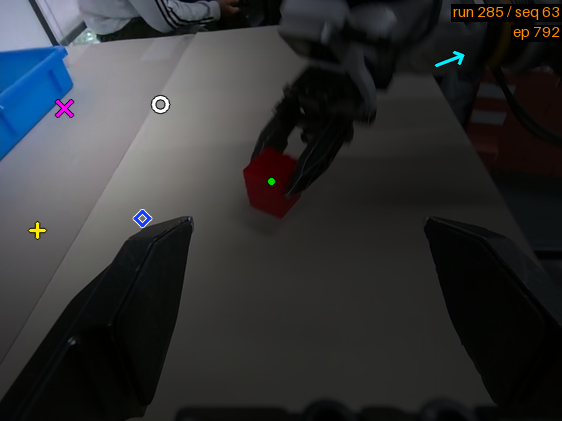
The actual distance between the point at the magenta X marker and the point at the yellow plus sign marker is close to 26.5 centimetres.
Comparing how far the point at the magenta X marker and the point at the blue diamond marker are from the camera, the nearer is the point at the blue diamond marker.
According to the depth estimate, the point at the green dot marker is 26.7 centimetres from the camera.
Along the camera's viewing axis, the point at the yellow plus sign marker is 32.7 centimetres out.
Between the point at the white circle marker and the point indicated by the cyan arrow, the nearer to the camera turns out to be the point indicated by the cyan arrow.
